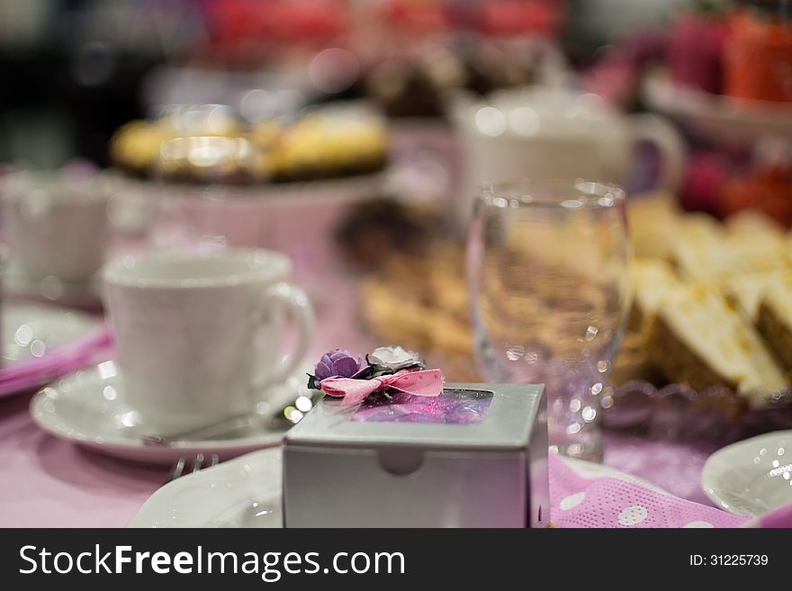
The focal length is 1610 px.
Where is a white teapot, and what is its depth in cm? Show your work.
Pixel: (555, 138)
Edges: (456, 131), (683, 146)
Apparent size = √((683 − 456)² + (146 − 131)²) = 227 px
Actual size ≈ 17.6 cm
Depth = focal length × actual size ÷ apparent size = 1610 × 17.6 ÷ 227 = 124.8 cm
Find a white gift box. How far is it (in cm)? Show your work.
Pixel: (422, 461)
Edges: (283, 472), (546, 451)
Apparent size = √((546 − 283)² + (472 − 451)²) = 264 px
Actual size ≈ 10.2 cm
Depth = focal length × actual size ÷ apparent size = 1610 × 10.2 ÷ 264 = 62.2 cm
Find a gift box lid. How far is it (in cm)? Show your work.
Pixel: (430, 435)
Edges: (286, 435), (544, 414)
Apparent size = √((544 − 286)² + (435 − 414)²) = 259 px
Actual size ≈ 10.0 cm
Depth = focal length × actual size ÷ apparent size = 1610 × 10.0 ÷ 259 = 62.2 cm
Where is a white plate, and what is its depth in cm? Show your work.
Pixel: (261, 491)
Edges: (146, 502), (664, 491)
Apparent size = √((664 − 146)² + (502 − 491)²) = 518 px
Actual size ≈ 22.0 cm
Depth = focal length × actual size ÷ apparent size = 1610 × 22.0 ÷ 518 = 68.4 cm
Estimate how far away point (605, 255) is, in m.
0.781
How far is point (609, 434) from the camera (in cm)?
83.3
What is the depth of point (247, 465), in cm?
71.4
